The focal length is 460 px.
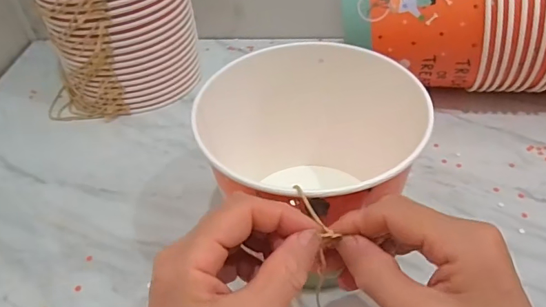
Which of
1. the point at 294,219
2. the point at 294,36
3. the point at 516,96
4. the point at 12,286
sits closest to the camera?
the point at 294,219

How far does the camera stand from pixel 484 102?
0.52 m

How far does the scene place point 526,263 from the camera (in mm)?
368

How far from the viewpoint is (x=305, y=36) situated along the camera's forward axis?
0.63 m

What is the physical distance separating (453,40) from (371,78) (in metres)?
0.11

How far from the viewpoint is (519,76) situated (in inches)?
17.97

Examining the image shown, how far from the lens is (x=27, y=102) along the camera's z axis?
1.871 ft

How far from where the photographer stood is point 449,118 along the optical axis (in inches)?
19.67

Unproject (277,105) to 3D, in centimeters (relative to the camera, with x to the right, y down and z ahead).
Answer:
(0.4, -4.2, 39.7)

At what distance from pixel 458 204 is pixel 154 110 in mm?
347

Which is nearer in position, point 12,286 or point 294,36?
point 12,286

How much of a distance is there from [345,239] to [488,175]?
25.3 cm

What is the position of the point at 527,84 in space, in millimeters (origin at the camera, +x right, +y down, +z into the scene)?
(260, -71, 470)

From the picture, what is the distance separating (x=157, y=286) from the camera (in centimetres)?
21.6

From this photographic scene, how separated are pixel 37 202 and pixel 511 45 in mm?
482

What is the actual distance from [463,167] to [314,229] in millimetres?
266

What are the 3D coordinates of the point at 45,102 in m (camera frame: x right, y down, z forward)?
(-0.282, -0.063, 0.568)

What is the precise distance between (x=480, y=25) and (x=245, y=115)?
238 mm

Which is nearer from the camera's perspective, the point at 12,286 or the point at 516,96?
the point at 12,286

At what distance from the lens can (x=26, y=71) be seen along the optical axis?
2.059ft

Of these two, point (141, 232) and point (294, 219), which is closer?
point (294, 219)

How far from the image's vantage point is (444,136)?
480 millimetres

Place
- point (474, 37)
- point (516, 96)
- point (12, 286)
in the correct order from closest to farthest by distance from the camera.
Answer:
point (12, 286) < point (474, 37) < point (516, 96)
